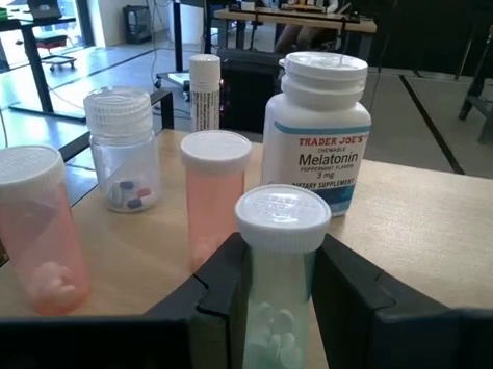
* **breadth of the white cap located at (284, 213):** 2.5 cm
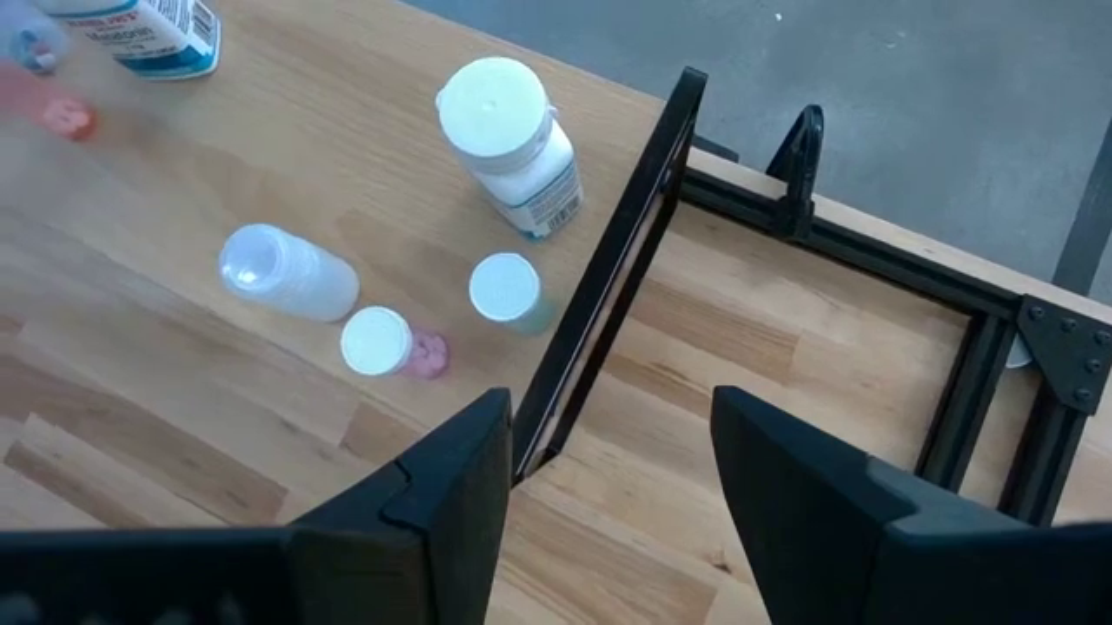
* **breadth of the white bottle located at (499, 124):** 3.6 cm
